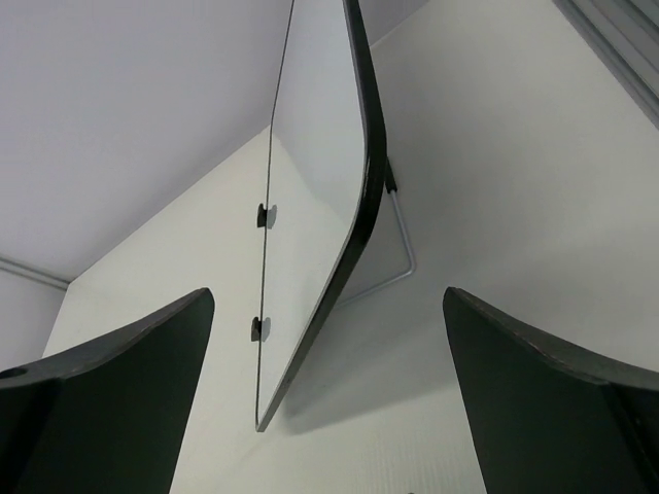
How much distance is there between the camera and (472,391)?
0.402 feet

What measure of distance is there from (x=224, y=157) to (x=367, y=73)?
62.7 centimetres

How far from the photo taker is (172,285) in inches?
24.30

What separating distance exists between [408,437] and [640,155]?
0.802 feet

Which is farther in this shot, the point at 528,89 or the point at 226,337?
the point at 226,337

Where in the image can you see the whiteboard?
(310, 135)

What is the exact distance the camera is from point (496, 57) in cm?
38.3

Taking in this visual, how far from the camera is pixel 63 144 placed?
2.243ft

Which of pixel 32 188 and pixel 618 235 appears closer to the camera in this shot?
pixel 618 235

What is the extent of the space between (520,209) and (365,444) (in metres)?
0.209

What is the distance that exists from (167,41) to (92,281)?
57.9 cm

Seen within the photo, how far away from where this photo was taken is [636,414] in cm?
5.7

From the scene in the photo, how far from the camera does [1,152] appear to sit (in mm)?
694

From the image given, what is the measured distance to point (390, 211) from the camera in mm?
383

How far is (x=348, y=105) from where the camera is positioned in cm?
14.6

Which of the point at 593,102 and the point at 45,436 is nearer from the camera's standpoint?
the point at 45,436

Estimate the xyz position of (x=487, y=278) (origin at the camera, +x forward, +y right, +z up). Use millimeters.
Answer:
(290, 114, -19)

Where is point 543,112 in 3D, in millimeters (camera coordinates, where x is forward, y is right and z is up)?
(322, 172, 113)
